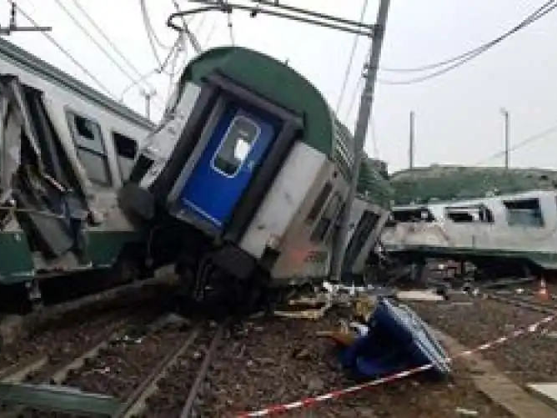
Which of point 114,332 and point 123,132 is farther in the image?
point 123,132

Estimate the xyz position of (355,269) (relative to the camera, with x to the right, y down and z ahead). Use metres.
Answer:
(1.79, 1.42, 21.64)

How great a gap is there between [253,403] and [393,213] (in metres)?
21.2

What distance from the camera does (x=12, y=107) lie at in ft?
30.1

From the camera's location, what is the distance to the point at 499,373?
9853mm

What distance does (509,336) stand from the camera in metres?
13.0

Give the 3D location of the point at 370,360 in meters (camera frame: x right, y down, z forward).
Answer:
(0.89, 1.46, 8.97)

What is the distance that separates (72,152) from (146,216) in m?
1.70

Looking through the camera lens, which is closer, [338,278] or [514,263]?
[338,278]

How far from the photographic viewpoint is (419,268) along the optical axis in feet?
87.5

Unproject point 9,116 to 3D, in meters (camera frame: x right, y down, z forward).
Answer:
(-2.62, -0.90, 9.06)

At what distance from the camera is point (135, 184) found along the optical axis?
1240 centimetres

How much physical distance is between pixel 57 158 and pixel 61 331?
2116 mm

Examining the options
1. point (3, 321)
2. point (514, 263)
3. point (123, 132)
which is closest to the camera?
point (3, 321)

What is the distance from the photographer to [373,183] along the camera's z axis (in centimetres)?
2071

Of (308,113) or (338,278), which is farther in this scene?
(338,278)

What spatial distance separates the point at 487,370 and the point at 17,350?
4928mm

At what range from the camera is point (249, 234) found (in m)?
12.1

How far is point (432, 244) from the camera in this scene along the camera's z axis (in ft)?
82.3

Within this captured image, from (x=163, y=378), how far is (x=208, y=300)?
6649mm

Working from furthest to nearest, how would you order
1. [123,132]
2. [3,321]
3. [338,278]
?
[338,278], [123,132], [3,321]

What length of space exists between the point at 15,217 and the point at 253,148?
434cm

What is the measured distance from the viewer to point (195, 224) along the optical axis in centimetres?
1215
